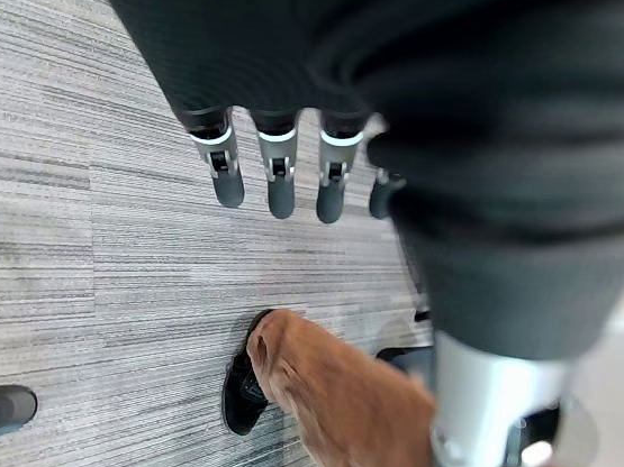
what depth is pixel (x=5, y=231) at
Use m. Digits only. 0.478
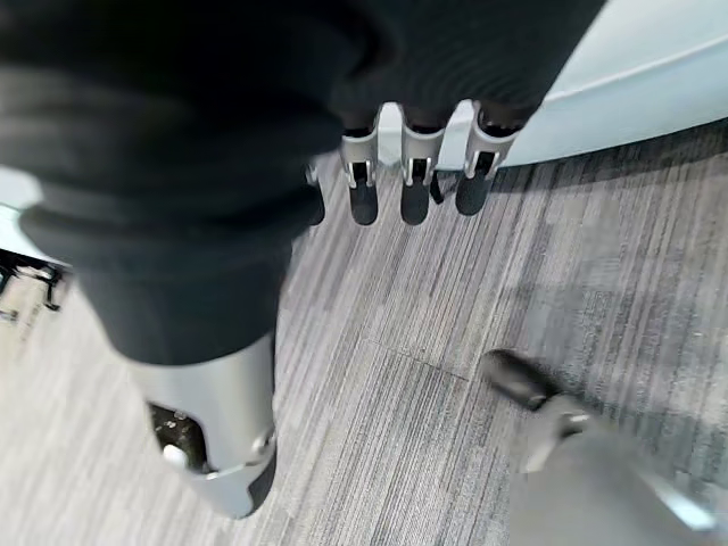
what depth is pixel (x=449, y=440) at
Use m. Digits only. 0.593
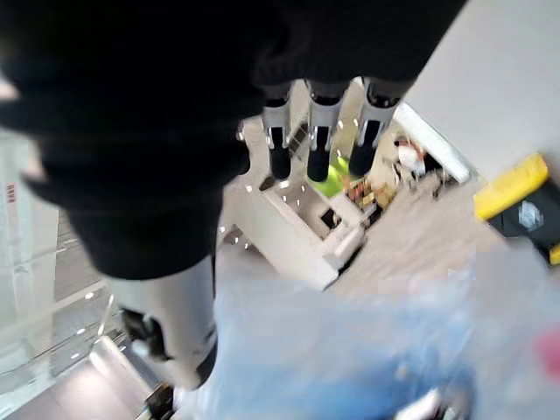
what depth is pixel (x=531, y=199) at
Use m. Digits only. 1.072
